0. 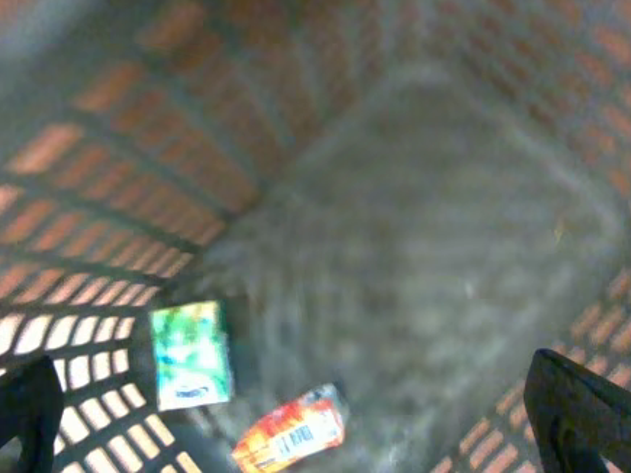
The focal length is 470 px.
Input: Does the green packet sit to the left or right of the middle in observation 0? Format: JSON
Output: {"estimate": "left"}
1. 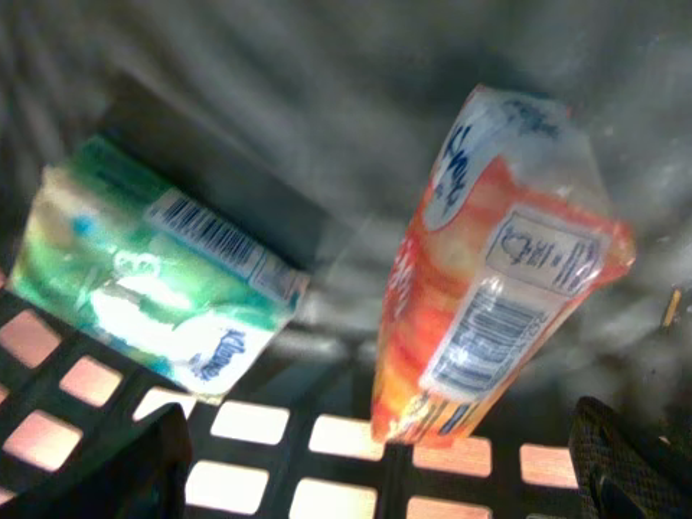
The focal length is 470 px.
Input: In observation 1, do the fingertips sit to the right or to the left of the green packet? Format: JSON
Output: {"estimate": "right"}
